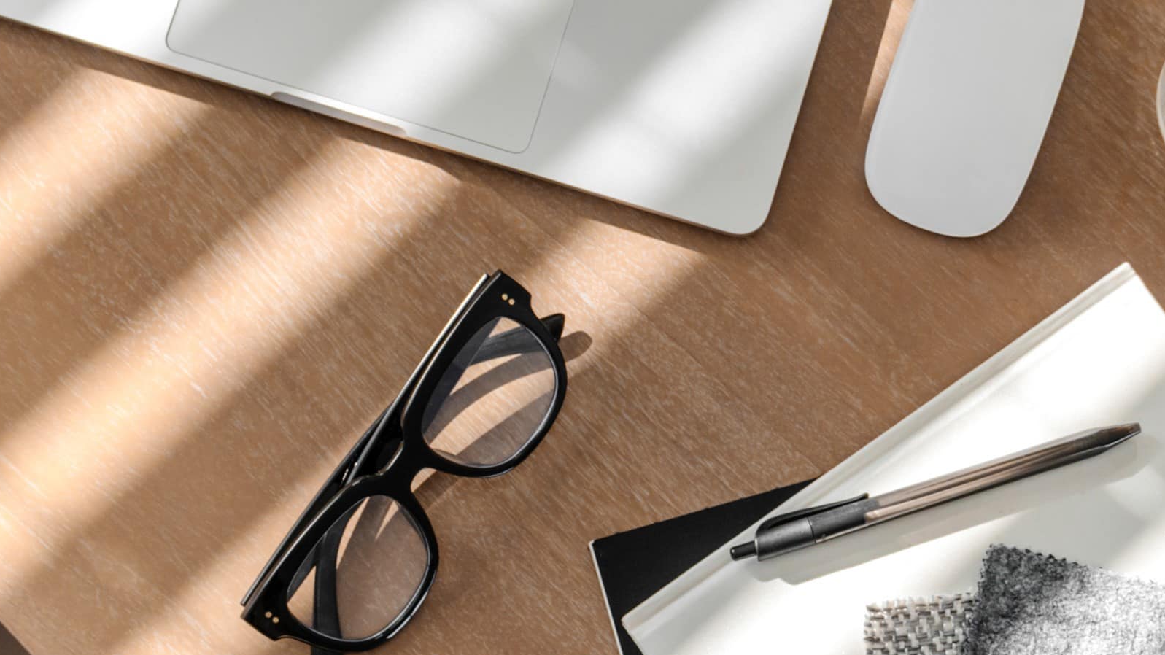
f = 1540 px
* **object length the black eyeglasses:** 14.3 cm
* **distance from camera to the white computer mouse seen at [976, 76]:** 53.9 cm
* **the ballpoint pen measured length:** 14.7 cm
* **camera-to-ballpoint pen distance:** 52.8 cm
